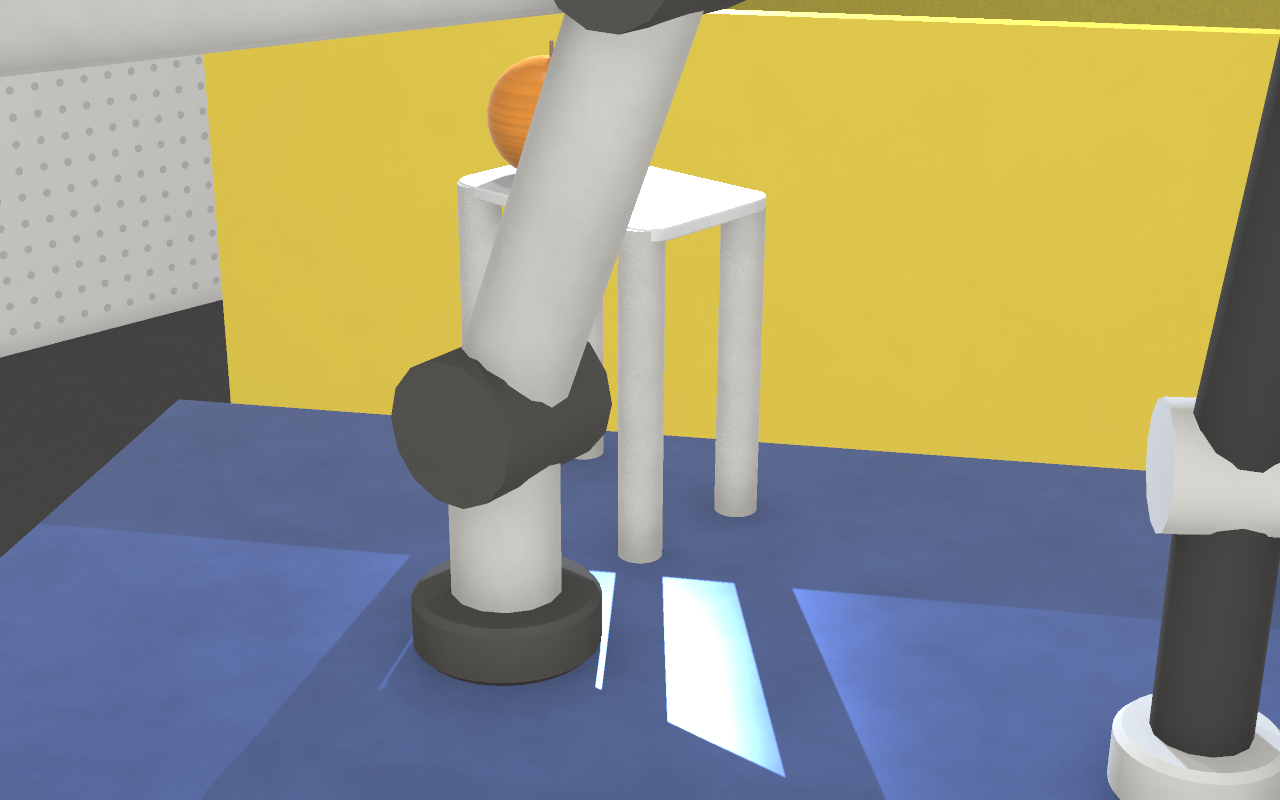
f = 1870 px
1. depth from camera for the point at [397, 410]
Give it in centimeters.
99.9 cm.
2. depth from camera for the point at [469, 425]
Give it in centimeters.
97.0 cm.
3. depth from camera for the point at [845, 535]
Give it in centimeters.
120.0 cm.
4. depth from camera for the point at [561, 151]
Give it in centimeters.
89.8 cm.
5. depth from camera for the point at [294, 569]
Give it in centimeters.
115.1 cm.
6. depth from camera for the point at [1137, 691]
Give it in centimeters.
101.9 cm.
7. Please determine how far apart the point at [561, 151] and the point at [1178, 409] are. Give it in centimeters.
31.2 cm.
